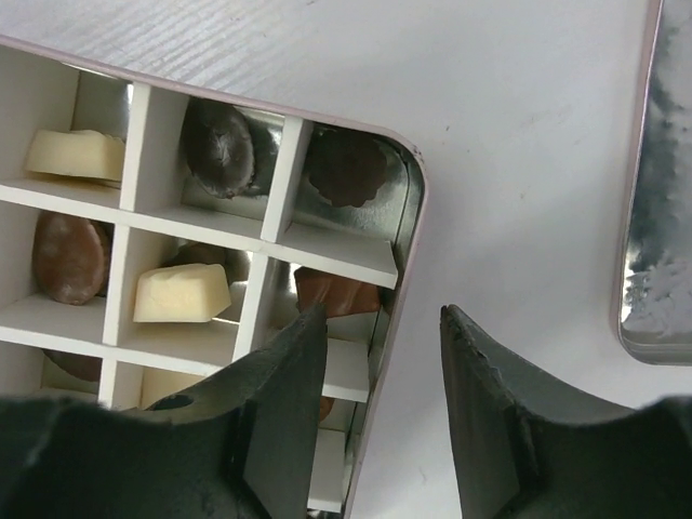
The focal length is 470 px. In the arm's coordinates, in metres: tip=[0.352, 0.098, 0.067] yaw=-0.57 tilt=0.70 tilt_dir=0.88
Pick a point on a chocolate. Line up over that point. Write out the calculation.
Chocolate: pixel (72, 240)
Spot straight below the gripper: (373, 286)
Gap right in the image ~ -0.112 m
Gap up in the image ~ 0.019 m
Image right, in the arm's axes = (cos(yaw), sin(yaw)) = (cos(-0.57), sin(-0.57)) = (0.842, -0.540)
Image up, in the arm's axes = (-sin(yaw), cos(yaw)) = (0.540, 0.842)
Move = gap right * image right + gap up * image up = -0.112 * (0.842, -0.540) + 0.019 * (0.540, 0.842) = (-0.084, 0.076) m
New position = tip + move = (0.352, 0.098) + (-0.084, 0.076) = (0.268, 0.174) m
Length of the move = sqrt((-0.084)**2 + 0.076**2) = 0.113 m
Lined up before the move (within 0.02 m)? 0.113 >= 0.02, so no
